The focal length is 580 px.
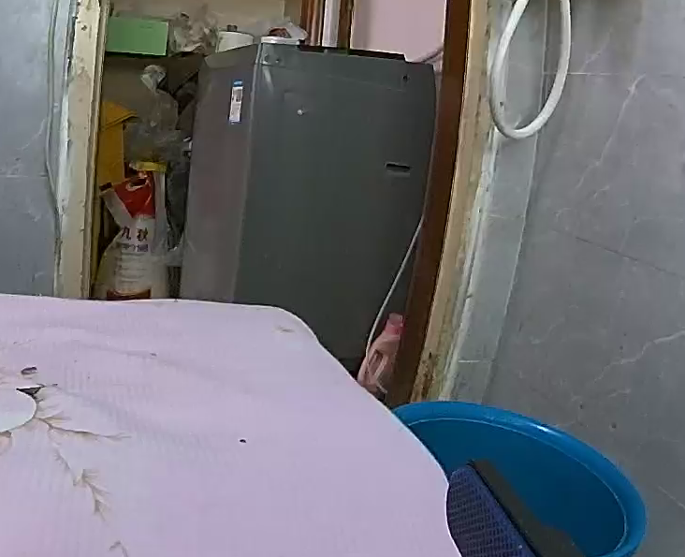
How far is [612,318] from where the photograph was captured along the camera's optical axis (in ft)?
2.936

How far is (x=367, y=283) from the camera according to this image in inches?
57.96

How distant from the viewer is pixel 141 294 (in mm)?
1734

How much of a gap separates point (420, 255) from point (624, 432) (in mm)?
564

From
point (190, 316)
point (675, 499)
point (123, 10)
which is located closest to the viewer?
point (190, 316)

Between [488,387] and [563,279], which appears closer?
[563,279]

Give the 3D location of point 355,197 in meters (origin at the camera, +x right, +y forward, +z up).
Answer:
(0.034, 1.391, 0.196)

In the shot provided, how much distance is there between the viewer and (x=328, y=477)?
270 mm

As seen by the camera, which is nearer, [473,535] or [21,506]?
[473,535]

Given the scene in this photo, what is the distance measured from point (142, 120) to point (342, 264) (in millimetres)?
852

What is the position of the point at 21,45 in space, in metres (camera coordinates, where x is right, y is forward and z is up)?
(-0.450, 0.695, 0.353)

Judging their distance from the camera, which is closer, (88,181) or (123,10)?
(88,181)

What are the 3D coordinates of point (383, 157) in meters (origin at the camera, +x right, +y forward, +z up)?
(0.107, 1.399, 0.294)

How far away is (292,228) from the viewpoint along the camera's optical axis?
1341 mm

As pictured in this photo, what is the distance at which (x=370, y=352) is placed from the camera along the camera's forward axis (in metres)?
1.481

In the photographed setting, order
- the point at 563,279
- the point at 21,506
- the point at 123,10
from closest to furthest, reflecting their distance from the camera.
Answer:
1. the point at 21,506
2. the point at 563,279
3. the point at 123,10

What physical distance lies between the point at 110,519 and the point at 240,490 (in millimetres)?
62

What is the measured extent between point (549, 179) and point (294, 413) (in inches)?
34.89

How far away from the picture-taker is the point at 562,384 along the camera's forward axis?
3.252ft

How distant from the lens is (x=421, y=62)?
1516 millimetres

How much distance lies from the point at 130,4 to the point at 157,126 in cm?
57.1

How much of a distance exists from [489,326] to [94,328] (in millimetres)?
907

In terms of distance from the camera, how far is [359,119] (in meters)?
1.344
